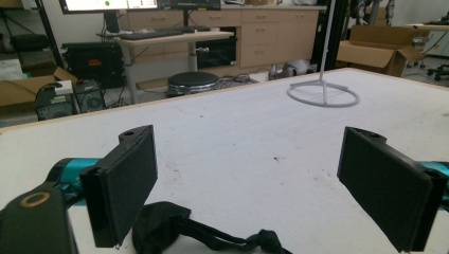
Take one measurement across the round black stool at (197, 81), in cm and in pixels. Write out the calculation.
Real size ≈ 30.5 cm
Opposite edges: (168, 86), (218, 78)
Apparent size = √((218 − 168)² + (86 − 78)²) = 51 px
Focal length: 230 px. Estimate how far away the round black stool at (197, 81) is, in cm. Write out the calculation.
Distance from the camera = focal length × real size / apparent size = 230 × 30.5 / 51 = 137.5 cm
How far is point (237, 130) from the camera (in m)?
0.33
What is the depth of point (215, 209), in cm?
20.3
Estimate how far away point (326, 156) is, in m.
0.27
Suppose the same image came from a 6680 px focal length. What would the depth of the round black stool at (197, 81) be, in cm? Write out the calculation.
Distance from the camera = focal length × real size / apparent size = 6680 × 30.5 / 51 = 3994.9 cm
